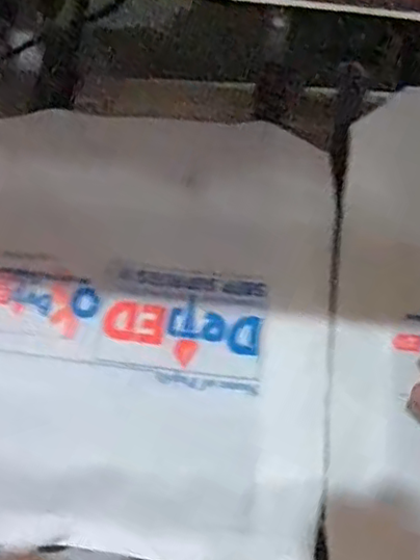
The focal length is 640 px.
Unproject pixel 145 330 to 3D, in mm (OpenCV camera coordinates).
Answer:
(-52, 41, 511)

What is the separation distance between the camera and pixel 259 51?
75.3cm

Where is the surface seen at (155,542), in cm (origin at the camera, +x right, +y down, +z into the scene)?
(-4.2, 20.0, 46.8)

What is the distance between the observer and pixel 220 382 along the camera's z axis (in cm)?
49.6

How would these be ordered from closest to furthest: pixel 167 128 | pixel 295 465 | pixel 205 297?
pixel 295 465, pixel 205 297, pixel 167 128

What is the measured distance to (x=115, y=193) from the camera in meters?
0.56

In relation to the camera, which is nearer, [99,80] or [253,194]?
[253,194]

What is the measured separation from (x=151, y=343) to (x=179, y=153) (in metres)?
0.18

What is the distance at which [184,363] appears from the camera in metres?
0.50

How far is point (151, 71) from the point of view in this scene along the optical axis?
2.567 feet

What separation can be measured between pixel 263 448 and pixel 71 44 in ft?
1.74

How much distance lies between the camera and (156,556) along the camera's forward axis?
466 millimetres

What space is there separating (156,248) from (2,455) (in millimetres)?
213

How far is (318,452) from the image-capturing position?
0.47m

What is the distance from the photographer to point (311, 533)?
0.46 meters

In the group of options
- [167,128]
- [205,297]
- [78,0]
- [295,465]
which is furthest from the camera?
[78,0]

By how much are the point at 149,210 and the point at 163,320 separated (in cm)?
10.7

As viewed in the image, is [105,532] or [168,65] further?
[168,65]

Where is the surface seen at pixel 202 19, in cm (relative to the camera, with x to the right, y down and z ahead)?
(-0.9, -28.4, 75.6)

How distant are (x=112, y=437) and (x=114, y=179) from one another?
0.22 meters

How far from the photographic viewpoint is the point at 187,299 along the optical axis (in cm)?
52.0

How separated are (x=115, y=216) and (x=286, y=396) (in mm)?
212
